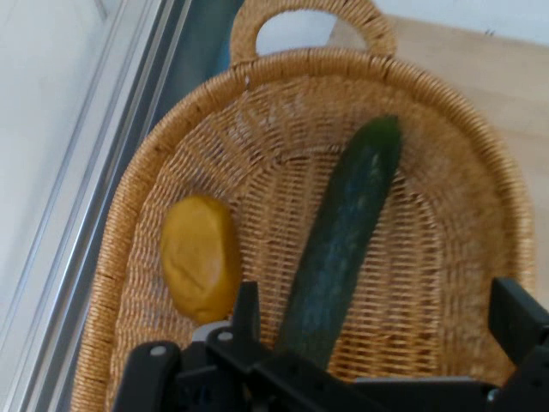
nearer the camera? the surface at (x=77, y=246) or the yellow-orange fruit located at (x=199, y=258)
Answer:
The yellow-orange fruit located at (x=199, y=258).
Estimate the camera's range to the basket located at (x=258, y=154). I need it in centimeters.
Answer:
40.6 centimetres.
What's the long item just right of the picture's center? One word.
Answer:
Cucumber
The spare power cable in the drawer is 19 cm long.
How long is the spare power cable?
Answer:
19 cm
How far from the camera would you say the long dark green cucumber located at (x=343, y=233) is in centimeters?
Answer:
33.5 centimetres.
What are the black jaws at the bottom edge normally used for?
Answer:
Gripping and picking up objects
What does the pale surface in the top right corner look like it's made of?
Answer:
It looks like it's made of light wood.
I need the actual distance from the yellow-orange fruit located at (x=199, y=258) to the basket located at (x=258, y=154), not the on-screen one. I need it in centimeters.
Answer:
10.3 centimetres.
